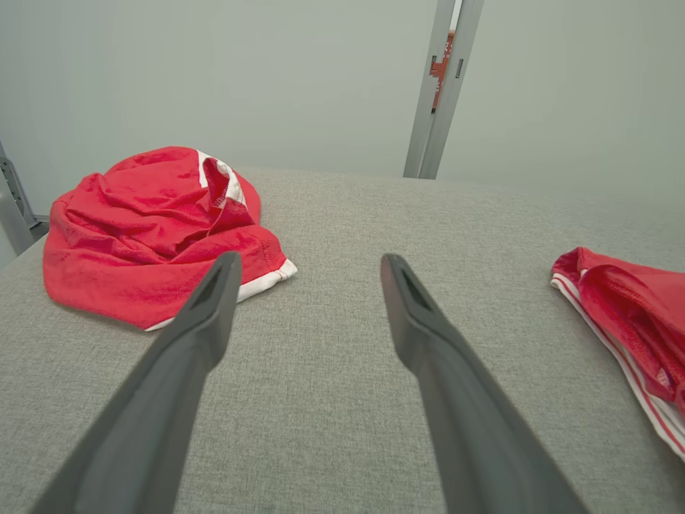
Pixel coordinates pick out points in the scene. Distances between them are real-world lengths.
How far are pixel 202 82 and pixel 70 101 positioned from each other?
0.307 meters

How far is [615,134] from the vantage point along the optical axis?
31.03 inches

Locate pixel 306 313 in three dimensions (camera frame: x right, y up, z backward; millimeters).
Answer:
(-26, -41, -254)

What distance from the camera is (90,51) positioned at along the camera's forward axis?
628 millimetres

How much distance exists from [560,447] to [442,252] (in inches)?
6.71

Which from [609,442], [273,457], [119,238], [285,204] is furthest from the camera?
[285,204]

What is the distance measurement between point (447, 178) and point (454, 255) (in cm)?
54.8

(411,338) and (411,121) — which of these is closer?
(411,338)

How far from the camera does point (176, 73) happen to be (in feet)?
2.187

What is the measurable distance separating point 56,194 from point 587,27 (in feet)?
4.019

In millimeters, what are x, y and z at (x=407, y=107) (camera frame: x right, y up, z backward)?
(136, 313, -737)

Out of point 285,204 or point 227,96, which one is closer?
point 285,204

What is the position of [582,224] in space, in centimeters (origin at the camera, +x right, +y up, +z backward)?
(26.6, 3.7, -41.4)

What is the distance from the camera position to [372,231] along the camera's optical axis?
1.149ft

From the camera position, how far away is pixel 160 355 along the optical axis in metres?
0.067

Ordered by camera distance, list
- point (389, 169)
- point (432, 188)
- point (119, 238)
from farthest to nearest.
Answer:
1. point (389, 169)
2. point (432, 188)
3. point (119, 238)

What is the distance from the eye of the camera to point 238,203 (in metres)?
0.273

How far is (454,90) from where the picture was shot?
28.42 inches

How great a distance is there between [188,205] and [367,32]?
21.37 inches

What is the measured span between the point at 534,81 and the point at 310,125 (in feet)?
1.489

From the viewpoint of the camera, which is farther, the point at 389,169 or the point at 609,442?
the point at 389,169

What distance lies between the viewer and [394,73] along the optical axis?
0.698m

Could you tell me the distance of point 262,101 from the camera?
0.709 meters
